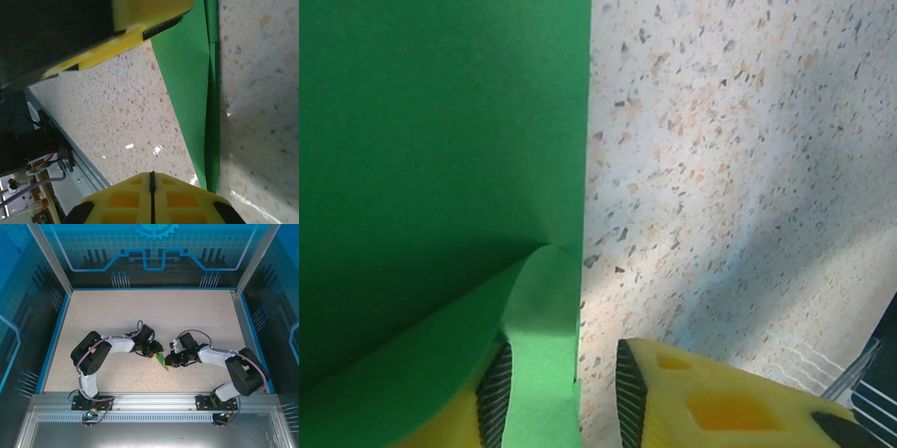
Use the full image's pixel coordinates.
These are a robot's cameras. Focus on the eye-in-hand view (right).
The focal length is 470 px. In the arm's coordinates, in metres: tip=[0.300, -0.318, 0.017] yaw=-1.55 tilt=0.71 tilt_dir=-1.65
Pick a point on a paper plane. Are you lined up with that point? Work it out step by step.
Paper plane: pixel (374, 141)
Going straight down, the gripper lands at: (539, 341)
Gap right in the image ~ -0.023 m
Gap up in the image ~ 0.051 m
Image right, in the arm's axes = (cos(yaw), sin(yaw)) = (cos(-1.55), sin(-1.55)) = (0.021, -1.000)
Image up, in the arm's axes = (-sin(yaw), cos(yaw)) = (1.000, 0.021)
Move = gap right * image right + gap up * image up = -0.023 * (0.021, -1.000) + 0.051 * (1.000, 0.021) = (0.051, 0.024) m
New position = tip + move = (0.300, -0.318) + (0.051, 0.024) = (0.351, -0.294) m
Distance to move = sqrt(0.051**2 + 0.024**2) = 0.056 m
Lined up (within 0.02 m)? 0.056 >= 0.02, so no
